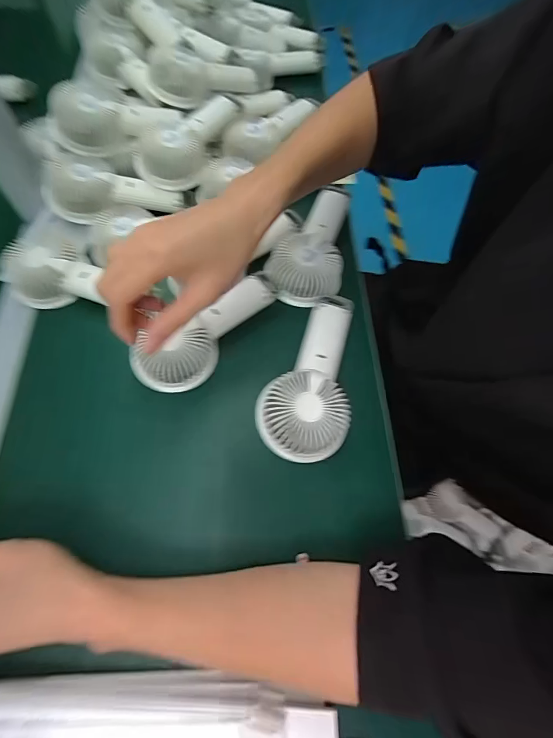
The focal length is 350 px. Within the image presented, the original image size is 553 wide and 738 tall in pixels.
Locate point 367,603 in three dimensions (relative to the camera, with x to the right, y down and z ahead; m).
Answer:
(0.061, 0.165, 0.277)

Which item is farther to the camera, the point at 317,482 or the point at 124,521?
the point at 317,482

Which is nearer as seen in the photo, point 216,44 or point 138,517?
point 138,517

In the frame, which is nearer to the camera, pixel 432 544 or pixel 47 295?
pixel 432 544

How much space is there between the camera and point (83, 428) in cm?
32.9

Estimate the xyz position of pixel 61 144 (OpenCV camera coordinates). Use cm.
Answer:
(-27.7, -28.8, 38.2)

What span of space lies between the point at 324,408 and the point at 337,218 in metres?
0.246

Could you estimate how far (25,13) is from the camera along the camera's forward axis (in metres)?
0.926

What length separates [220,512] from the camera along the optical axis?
334mm

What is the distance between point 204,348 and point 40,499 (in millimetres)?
201

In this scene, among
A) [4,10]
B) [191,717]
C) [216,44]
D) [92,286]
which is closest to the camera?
[191,717]

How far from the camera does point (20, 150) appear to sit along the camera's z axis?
322 mm

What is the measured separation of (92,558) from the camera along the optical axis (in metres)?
0.281

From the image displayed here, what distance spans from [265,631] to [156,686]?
0.103 meters

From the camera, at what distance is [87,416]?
13.09 inches

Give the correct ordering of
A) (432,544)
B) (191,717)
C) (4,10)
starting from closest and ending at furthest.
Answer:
(191,717)
(432,544)
(4,10)

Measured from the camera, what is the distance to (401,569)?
296 millimetres

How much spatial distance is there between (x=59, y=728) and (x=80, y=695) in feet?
0.067

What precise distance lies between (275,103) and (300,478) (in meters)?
0.551

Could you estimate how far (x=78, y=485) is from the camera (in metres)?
0.308

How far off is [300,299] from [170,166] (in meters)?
0.236

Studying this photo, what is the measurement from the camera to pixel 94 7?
0.425 m

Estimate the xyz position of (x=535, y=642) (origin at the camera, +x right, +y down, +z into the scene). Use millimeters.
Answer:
(136, 145, 224)
